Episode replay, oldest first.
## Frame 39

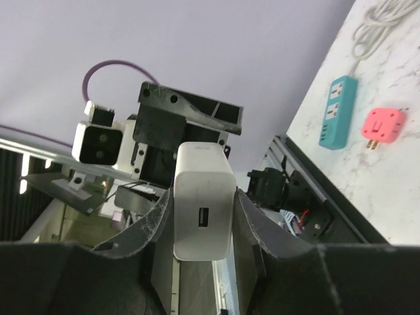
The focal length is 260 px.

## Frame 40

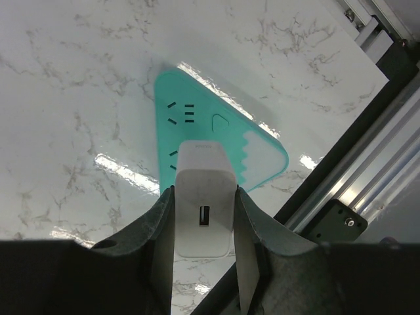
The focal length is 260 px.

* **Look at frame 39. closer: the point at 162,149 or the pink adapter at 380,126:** the point at 162,149
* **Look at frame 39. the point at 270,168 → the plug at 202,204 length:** 45.1 centimeters
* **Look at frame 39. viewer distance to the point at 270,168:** 55.9 centimeters
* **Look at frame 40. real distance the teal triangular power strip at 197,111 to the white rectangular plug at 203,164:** 8.5 centimeters
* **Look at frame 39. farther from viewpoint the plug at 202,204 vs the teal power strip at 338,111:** the teal power strip
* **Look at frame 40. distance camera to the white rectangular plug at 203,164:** 13.6 centimeters
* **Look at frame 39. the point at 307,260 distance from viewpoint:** 4.2 centimeters
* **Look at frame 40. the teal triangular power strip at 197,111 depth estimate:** 21.0 centimeters
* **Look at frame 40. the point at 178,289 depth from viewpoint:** 32.2 centimeters
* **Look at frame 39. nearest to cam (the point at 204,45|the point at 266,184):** the point at 266,184
